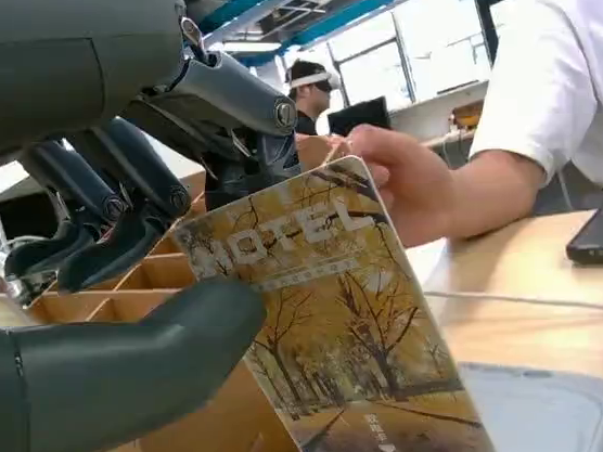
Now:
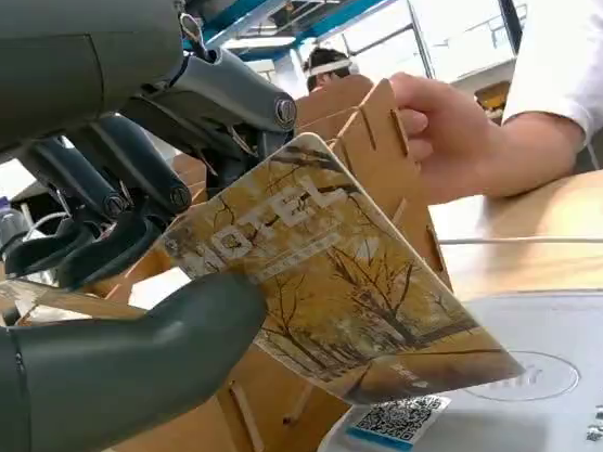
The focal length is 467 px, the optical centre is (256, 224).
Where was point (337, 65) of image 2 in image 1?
[318, 78]
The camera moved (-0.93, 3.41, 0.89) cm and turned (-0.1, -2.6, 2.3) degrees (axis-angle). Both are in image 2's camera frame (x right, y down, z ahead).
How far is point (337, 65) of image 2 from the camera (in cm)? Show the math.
Same point in image 1: (318, 78)
Lens distortion: small
With the camera's turn undone = (318, 78) rotated by (0.1, 2.6, -2.3) degrees = (334, 73)
Parallax in y = 73 - 65 = 8 px, too small to triangulate
Depth by eye ≈ 202.6 cm
